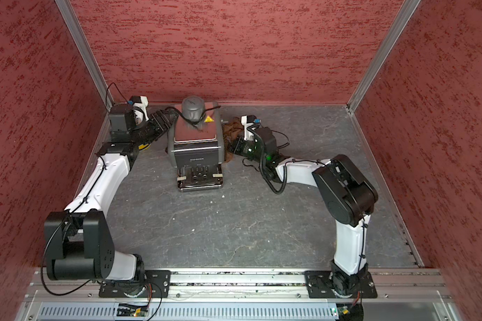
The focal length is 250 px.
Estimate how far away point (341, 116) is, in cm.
120.0
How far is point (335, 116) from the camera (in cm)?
120.0
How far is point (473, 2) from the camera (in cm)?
67.8
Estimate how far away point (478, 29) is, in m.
0.666
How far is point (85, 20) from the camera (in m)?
0.945
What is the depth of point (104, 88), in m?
1.176
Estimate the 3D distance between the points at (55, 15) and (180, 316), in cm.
103.4
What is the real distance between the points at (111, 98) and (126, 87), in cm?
11.7
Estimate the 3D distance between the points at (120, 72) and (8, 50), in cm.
47.2
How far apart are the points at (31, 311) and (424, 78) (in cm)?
139.4
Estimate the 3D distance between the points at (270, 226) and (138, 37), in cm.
86.2
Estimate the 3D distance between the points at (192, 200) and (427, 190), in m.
0.784
